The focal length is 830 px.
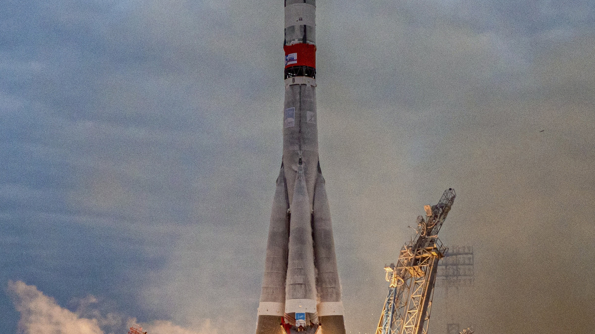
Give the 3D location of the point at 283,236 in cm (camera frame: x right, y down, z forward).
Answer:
(-78, 387, 4611)

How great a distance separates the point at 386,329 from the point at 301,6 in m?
19.1

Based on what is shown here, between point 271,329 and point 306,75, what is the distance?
14.3 metres

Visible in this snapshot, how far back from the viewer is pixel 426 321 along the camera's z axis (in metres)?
47.5

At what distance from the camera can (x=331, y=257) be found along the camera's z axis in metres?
46.1

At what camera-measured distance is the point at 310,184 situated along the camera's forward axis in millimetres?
46469

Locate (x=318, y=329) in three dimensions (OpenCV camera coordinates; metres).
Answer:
(1.06, 8.29, 42.15)

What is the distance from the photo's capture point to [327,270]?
151 ft

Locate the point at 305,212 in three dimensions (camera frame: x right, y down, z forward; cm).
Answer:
(45, 251, 4550)

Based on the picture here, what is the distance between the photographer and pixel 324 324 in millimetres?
45150

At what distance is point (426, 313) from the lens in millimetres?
47418

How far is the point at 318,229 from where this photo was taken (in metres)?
46.2

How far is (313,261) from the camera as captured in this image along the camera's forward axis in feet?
151

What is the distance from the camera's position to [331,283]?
1802 inches

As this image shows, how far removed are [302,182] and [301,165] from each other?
3.58ft
